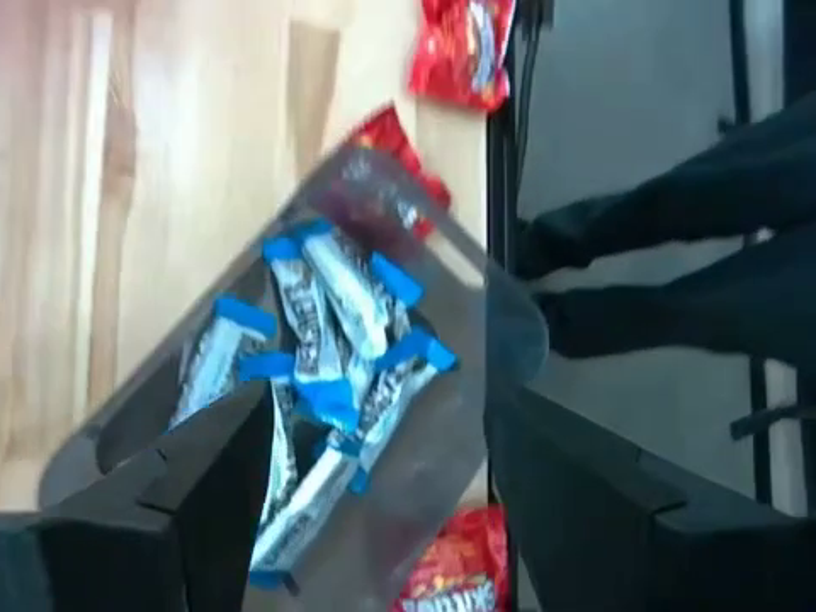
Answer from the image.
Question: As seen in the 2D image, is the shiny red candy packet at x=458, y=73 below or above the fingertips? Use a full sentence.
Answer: In the 2D image, the shiny red candy packet at x=458, y=73 is above the fingertips.

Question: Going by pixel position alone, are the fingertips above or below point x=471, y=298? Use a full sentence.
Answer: In the picture, the fingertips are below point x=471, y=298.

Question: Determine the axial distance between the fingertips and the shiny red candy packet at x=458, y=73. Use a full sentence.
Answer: The remaining forward travel before the fingers are even with the shiny red candy packet at x=458, y=73 is 0.271 metres.

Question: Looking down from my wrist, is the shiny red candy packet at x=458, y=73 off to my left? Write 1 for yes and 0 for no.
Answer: 0

